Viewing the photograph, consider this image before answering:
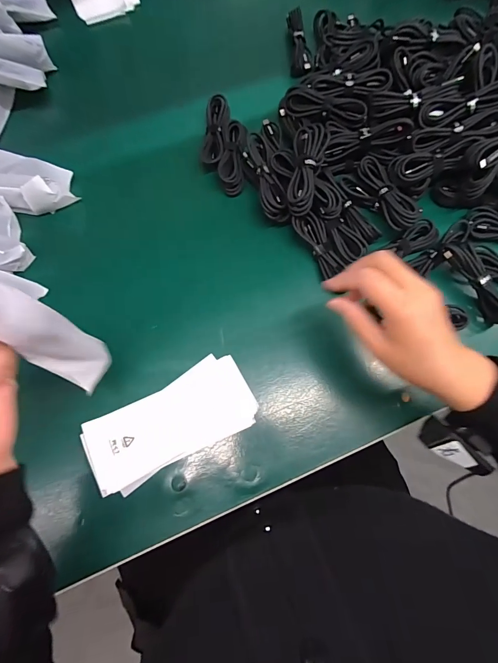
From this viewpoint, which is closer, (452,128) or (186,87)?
(452,128)

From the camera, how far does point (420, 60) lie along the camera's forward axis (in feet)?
1.43

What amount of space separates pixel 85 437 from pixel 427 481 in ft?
1.46

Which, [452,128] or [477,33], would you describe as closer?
[452,128]

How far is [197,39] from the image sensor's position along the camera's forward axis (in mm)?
579

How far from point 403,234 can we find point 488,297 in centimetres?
12.2

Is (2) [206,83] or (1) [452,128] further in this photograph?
(2) [206,83]

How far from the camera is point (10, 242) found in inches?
16.34

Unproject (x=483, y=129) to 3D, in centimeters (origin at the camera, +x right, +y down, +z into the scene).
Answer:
(27.9, -24.0, 40.0)

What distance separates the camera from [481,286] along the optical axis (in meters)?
0.39

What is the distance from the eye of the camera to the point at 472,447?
30.8 cm

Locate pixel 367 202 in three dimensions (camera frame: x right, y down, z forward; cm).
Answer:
(15.4, -16.7, 43.7)

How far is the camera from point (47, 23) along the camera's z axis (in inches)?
19.76

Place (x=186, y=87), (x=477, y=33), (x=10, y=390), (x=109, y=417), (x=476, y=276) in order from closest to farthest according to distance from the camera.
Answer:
(x=10, y=390)
(x=109, y=417)
(x=476, y=276)
(x=477, y=33)
(x=186, y=87)

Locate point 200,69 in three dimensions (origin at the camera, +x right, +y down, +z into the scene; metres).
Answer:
(-0.088, -0.473, 0.606)

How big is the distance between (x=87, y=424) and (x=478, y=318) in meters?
0.47

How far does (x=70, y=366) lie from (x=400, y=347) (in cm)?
27.1

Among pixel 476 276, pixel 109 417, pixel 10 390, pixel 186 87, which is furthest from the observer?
pixel 186 87

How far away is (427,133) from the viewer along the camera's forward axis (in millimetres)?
402

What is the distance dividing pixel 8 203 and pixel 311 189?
0.37 metres

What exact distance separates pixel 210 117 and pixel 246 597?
527 millimetres

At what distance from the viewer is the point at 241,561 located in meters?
0.21

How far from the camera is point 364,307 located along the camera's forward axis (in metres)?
0.28
